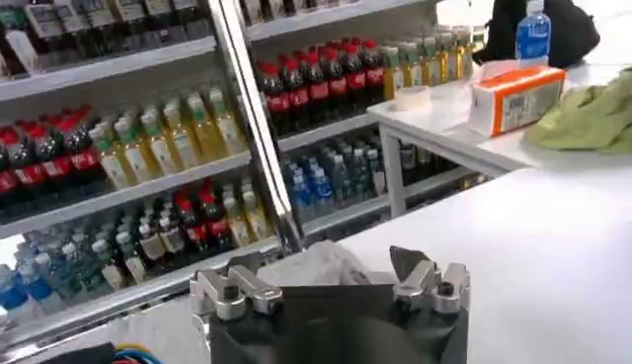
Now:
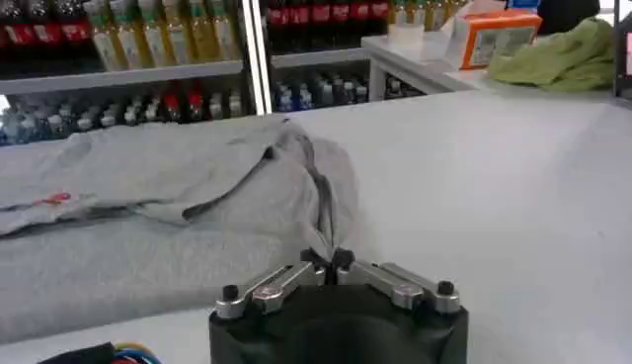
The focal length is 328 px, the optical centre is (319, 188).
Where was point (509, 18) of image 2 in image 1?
[531, 77]
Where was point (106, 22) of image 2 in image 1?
[112, 143]
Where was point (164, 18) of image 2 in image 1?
[167, 127]
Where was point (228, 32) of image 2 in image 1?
[232, 127]
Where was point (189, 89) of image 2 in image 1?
[199, 188]
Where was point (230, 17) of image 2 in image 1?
[232, 112]
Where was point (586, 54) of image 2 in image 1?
out of view
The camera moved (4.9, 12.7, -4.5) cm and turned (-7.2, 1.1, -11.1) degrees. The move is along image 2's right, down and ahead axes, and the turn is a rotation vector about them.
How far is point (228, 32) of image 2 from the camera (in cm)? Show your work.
Same point in image 1: (232, 127)
Lens distortion: small
Without the rotation = (232, 127) rotated by (7.2, -1.1, 11.1) degrees = (240, 66)
Disparity in y = 66 − 32 = 34 px
Pixels from centre = 66 − 188 = -122 px
Depth = (focal length × move down − pixels from centre × move ahead) / disparity = (328 × 12.7 − (-122) × (-4.5)) / 34 = (4165.6 − 549) / 34 = 3616.6 / 34 = 106.4 cm
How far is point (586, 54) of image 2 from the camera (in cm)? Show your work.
Same point in image 1: out of view, so can't triangulate
Estimated depth ≈ 49.5 cm
